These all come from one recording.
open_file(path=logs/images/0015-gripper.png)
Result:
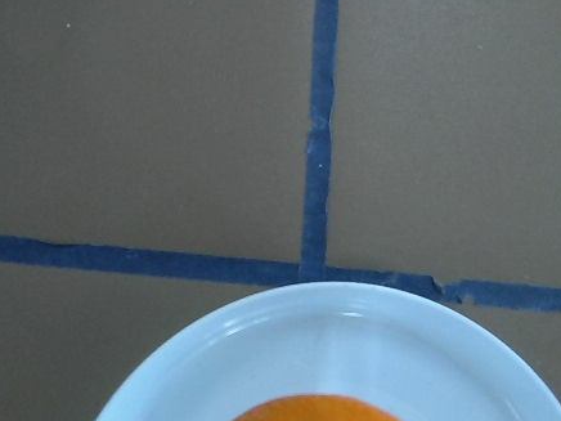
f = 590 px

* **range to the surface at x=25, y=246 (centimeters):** 21.3
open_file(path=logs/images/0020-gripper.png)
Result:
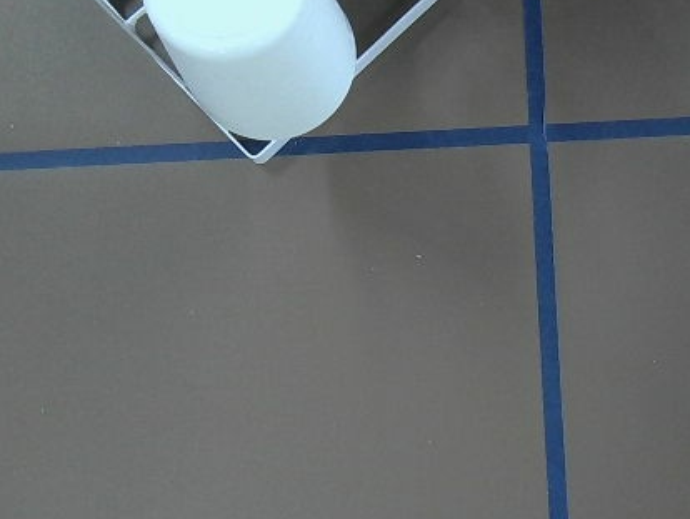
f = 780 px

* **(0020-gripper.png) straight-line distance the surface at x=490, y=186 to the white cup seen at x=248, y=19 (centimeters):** 18.9
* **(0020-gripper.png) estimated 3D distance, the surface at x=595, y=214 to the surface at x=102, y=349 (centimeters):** 27.9
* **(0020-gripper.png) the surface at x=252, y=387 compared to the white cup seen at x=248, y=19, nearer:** white cup seen at x=248, y=19
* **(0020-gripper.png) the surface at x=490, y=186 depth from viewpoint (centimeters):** 41.8
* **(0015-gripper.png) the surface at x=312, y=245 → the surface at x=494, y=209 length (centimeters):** 7.2
